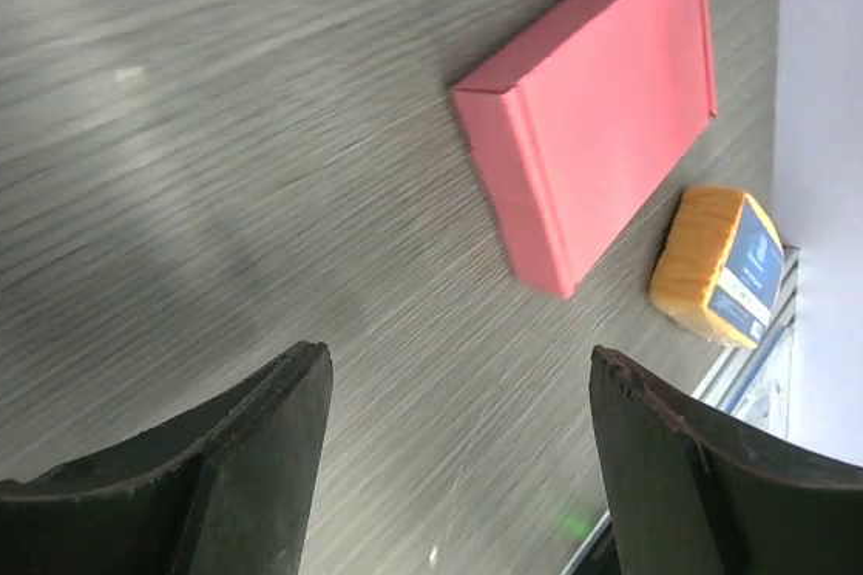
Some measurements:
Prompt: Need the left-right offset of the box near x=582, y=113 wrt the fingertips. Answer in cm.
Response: 4.0 cm to the right, roughly.

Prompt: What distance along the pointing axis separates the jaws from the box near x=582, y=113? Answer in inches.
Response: About 3.5 in, forward only.

